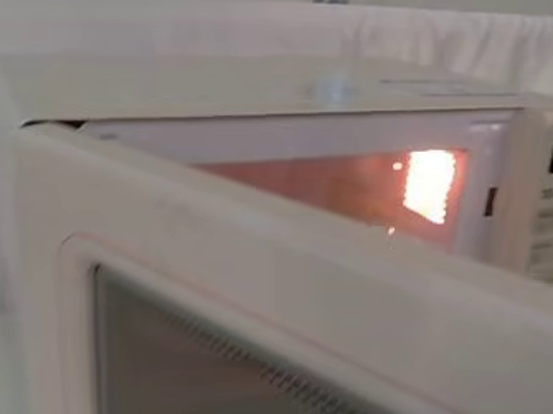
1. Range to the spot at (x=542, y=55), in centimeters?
It's roughly 92.4 centimeters from the lens.
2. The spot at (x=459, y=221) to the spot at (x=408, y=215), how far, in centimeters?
Somewhere around 3.8 centimeters.
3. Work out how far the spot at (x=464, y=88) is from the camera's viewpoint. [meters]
It's about 0.539 meters away.
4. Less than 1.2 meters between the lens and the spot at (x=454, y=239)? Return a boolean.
true
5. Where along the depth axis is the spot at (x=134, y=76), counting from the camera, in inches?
Looks like 19.6 inches.
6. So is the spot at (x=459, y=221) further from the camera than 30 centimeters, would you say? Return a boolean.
true
